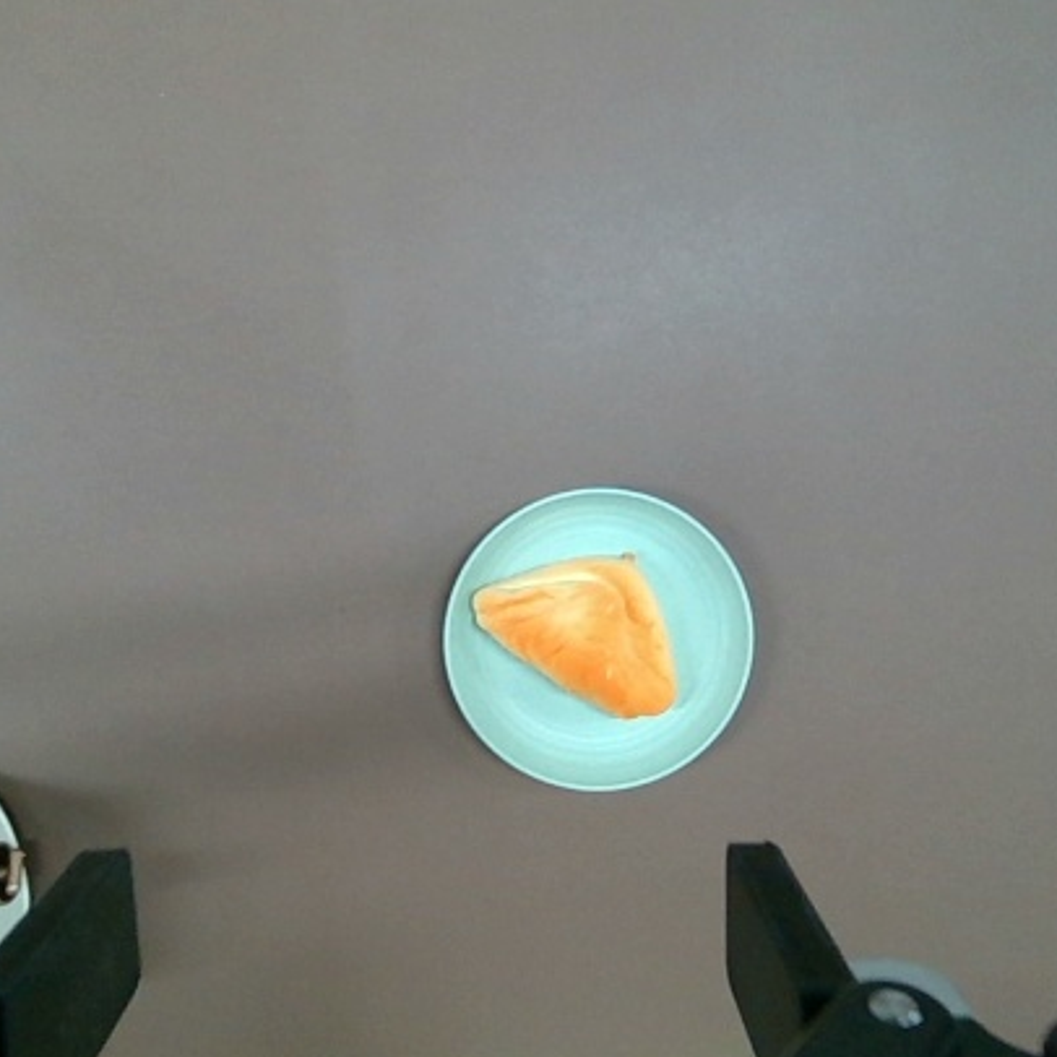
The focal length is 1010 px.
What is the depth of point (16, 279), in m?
0.65
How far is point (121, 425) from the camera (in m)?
0.66
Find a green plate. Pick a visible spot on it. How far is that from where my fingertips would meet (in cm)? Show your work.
Where the fingertips would meet: pixel (440, 839), depth ≈ 15.5 cm
Green plate: pixel (540, 727), depth ≈ 66.7 cm
Forward = object depth - fingertip depth = 66.7 - 15.5 = 51.2 cm
Right of the fingertips ≈ 3.4 cm
Down from the fingertips ≈ 10.1 cm
Total distance = √(forward² + right² + down²) = √(51.2² + 3.4² + 10.1²) = 52.3 cm
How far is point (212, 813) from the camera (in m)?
0.68
